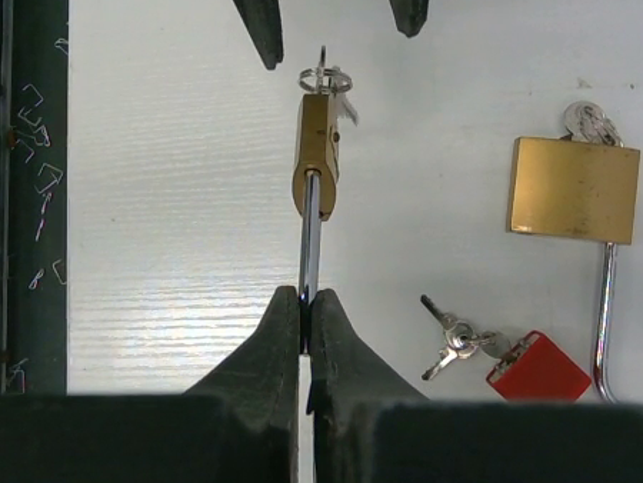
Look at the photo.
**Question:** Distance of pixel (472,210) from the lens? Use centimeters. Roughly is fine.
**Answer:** Somewhere near 28cm.

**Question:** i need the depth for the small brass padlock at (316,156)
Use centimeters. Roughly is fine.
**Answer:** Somewhere near 15cm.

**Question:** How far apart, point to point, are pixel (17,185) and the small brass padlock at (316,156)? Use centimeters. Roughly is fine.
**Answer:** About 23cm apart.

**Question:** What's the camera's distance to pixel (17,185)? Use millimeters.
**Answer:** About 306mm from the camera.

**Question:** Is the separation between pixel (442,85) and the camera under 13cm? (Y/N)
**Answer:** N

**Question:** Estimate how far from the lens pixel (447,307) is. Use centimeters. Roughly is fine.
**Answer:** Close to 27cm.

